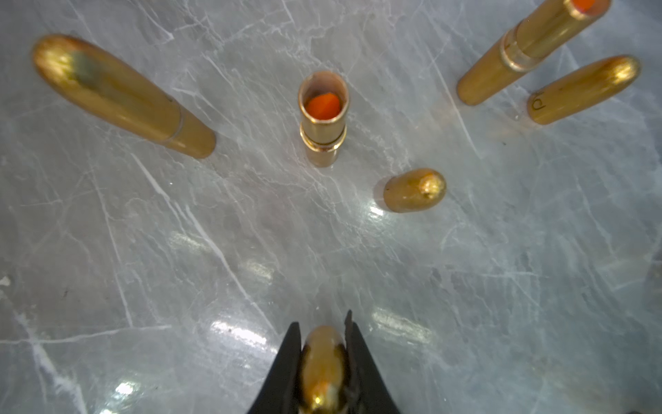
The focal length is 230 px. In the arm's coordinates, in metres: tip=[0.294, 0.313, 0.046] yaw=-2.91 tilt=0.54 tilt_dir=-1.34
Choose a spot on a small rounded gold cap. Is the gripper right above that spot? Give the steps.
Small rounded gold cap: pixel (414, 191)
Going straight down, the gripper lands at: (325, 334)
Offset right in the image: about 0.037 m
Offset up in the image: about 0.055 m
Image right, in the arm's axes = (cos(yaw), sin(yaw)) = (cos(-2.91), sin(-2.91)) = (-0.973, -0.230)
Image up, in the arm's axes = (-sin(yaw), cos(yaw)) = (0.230, -0.973)
Move = offset right * image right + offset up * image up = 0.037 * (-0.973, -0.230) + 0.055 * (0.230, -0.973) = (-0.023, -0.062) m
New position = tip + move = (0.294, 0.313) + (-0.023, -0.062) = (0.271, 0.251) m
Distance to move = sqrt((-0.023)^2 + (-0.062)^2) = 0.066 m
Lined up (within 0.02 m)? 0.066 >= 0.02, so no
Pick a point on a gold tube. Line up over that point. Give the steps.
Gold tube: pixel (95, 81)
Going straight down, the gripper lands at: (325, 334)
Offset right in the image: about -0.064 m
Offset up in the image: about 0.078 m
Image right, in the arm's axes = (cos(yaw), sin(yaw)) = (cos(-2.91), sin(-2.91)) = (-0.973, -0.230)
Image up, in the arm's axes = (-sin(yaw), cos(yaw)) = (0.230, -0.973)
Move = offset right * image right + offset up * image up = -0.064 * (-0.973, -0.230) + 0.078 * (0.230, -0.973) = (0.080, -0.061) m
New position = tip + move = (0.294, 0.313) + (0.080, -0.061) = (0.374, 0.252) m
Distance to move = sqrt(0.080^2 + (-0.061)^2) = 0.101 m
Lined up already (within 0.02 m)? 0.101 >= 0.02, so no
